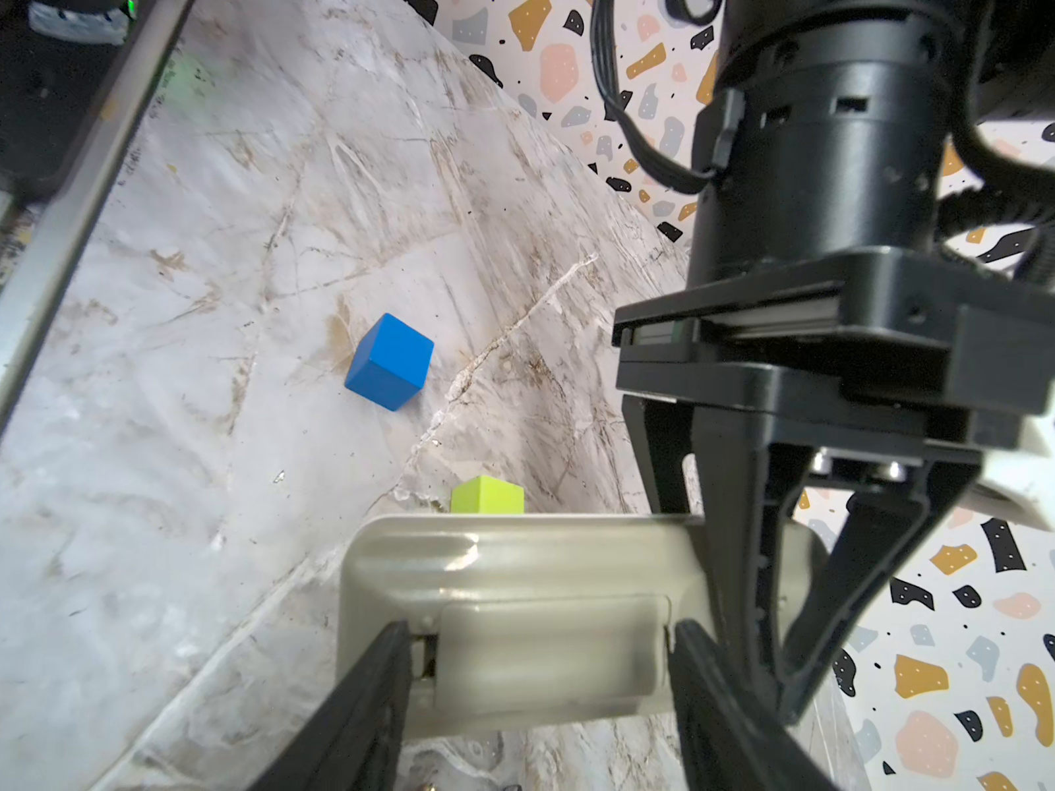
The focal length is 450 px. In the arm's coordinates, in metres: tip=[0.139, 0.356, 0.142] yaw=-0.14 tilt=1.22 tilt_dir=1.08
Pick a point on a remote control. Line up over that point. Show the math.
Remote control: pixel (522, 569)
Where the gripper would land: (514, 648)
Offset right in the picture ≈ -0.002 m
Offset up in the picture ≈ 0.015 m
Picture right, in the arm's axes = (cos(yaw), sin(yaw)) = (cos(-0.14), sin(-0.14)) = (0.990, -0.140)
Picture up, in the arm's axes = (-sin(yaw), cos(yaw)) = (0.140, 0.990)
Move = offset right · picture right + offset up · picture up = -0.002 · (0.990, -0.140) + 0.015 · (0.140, 0.990) = (0.000, 0.015) m
New position = tip + move = (0.139, 0.356) + (0.000, 0.015) = (0.139, 0.371) m
Distance to move = √(0.000² + 0.015²) = 0.015 m
Lined up already (within 0.02 m)? 0.015 < 0.02, so yes
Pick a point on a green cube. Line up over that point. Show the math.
Green cube: pixel (488, 495)
Where the gripper would land: (514, 648)
Offset right in the picture ≈ 0.056 m (measured parallel to the ground, though from here the point appears left of the landing spot)
Offset up in the picture ≈ 0.078 m
Picture right, in the arm's axes = (cos(yaw), sin(yaw)) = (cos(-0.14), sin(-0.14)) = (0.990, -0.140)
Picture up, in the arm's axes = (-sin(yaw), cos(yaw)) = (0.140, 0.990)
Move = offset right · picture right + offset up · picture up = 0.056 · (0.990, -0.140) + 0.078 · (0.140, 0.990) = (0.066, 0.069) m
New position = tip + move = (0.139, 0.356) + (0.066, 0.069) = (0.205, 0.425) m
Distance to move = √(0.066² + 0.069²) = 0.095 m
Lined up already (within 0.02 m)? 0.095 ≥ 0.02, so no
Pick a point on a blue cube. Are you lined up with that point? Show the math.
Blue cube: pixel (389, 361)
Where the gripper would land: (514, 648)
Offset right in the picture ≈ -0.009 m
Offset up in the picture ≈ 0.122 m
Picture right, in the arm's axes = (cos(yaw), sin(yaw)) = (cos(-0.14), sin(-0.14)) = (0.990, -0.140)
Picture up, in the arm's axes = (-sin(yaw), cos(yaw)) = (0.140, 0.990)
Move = offset right · picture right + offset up · picture up = -0.009 · (0.990, -0.140) + 0.122 · (0.140, 0.990) = (0.008, 0.122) m
New position = tip + move = (0.139, 0.356) + (0.008, 0.122) = (0.147, 0.478) m
Distance to move = √(0.008² + 0.122²) = 0.122 m
Lined up (within 0.02 m)? 0.122 ≥ 0.02, so no
